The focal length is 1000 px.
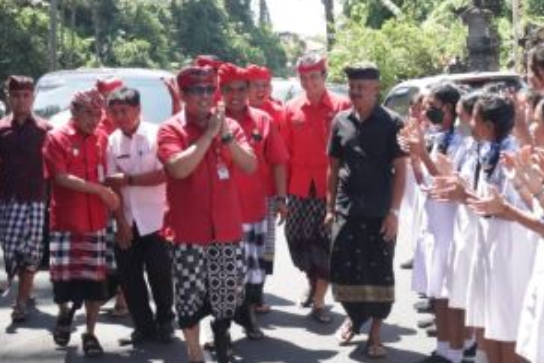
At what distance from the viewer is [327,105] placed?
28.1ft

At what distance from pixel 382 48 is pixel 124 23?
65.9ft

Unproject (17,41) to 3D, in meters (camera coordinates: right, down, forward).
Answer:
(-7.59, -4.19, 29.83)

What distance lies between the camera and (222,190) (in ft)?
21.3

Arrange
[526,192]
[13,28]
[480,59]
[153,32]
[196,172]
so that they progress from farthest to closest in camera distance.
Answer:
[153,32]
[13,28]
[480,59]
[196,172]
[526,192]

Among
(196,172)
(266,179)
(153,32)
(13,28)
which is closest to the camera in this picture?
(196,172)

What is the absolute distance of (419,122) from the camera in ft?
22.7

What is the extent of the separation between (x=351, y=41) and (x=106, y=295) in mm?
21948

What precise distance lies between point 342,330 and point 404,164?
4.39 feet

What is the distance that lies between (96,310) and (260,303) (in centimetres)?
148

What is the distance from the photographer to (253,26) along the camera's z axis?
6262 cm

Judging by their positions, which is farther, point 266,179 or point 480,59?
point 480,59

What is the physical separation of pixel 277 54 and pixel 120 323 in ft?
193

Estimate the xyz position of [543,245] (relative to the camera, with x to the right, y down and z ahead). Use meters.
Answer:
(1.28, 0.30, 4.71)

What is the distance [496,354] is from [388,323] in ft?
8.12

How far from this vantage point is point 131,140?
23.6 ft

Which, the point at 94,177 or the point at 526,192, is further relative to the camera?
the point at 94,177

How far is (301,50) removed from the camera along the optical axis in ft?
216

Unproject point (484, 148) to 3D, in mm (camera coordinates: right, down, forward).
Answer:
(1225, -192, 5740)

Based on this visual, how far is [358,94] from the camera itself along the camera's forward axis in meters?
7.00

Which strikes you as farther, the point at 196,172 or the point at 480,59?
the point at 480,59

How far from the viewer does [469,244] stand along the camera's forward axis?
19.7 ft

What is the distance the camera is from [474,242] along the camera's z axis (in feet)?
19.2
